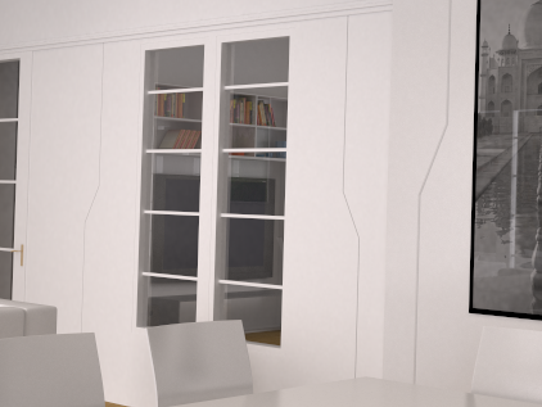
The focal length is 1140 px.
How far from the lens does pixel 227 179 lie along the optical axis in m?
7.14

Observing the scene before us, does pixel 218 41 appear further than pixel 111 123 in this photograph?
No

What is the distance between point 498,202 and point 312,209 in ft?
4.69

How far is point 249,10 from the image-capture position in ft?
22.8

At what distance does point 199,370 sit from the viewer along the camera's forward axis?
4415mm

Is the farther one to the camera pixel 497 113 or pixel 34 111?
pixel 34 111

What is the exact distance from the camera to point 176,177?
24.6 ft

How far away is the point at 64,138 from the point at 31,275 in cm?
107

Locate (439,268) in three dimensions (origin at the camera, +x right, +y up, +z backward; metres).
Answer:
(0.85, -0.33, -5.68)

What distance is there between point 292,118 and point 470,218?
1532 millimetres

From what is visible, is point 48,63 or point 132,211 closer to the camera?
point 132,211

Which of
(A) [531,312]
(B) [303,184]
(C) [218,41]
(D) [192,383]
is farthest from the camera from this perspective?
(C) [218,41]

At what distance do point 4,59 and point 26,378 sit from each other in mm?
5405

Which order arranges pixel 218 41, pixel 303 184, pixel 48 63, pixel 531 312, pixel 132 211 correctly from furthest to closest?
pixel 48 63 > pixel 132 211 > pixel 218 41 > pixel 303 184 > pixel 531 312

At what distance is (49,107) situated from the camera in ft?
27.8

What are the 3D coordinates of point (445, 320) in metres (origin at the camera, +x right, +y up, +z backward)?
(0.87, -0.59, -5.65)

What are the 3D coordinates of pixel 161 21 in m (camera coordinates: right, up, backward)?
(-0.72, 1.20, -7.57)

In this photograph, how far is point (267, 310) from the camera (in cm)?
687

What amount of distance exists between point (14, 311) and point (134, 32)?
8.81ft

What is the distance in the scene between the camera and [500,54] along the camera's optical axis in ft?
17.8

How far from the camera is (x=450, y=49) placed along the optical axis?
5666 millimetres

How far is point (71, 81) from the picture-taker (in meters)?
8.28

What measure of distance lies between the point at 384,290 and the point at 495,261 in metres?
0.89
